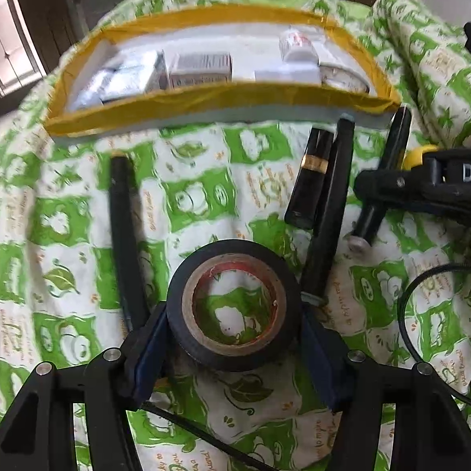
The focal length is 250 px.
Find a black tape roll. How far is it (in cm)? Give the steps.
Location: (226, 255)
Opposite edges: (178, 342), (288, 269)
Span in pixels = sqrt((288 - 178)**2 + (342 - 269)**2) = 132 px
Physical span ~ 5.9 cm
Distance from the camera = focal length * physical span / span in pixels = 250 * 5.9 / 132 = 11.2 cm
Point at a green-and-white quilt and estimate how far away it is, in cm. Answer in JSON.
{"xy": [36, 276], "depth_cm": 11.0}
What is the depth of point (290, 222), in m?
0.141
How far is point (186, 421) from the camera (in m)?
0.096
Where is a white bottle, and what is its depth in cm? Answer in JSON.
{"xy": [296, 47], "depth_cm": 17.7}
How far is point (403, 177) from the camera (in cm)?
10.6
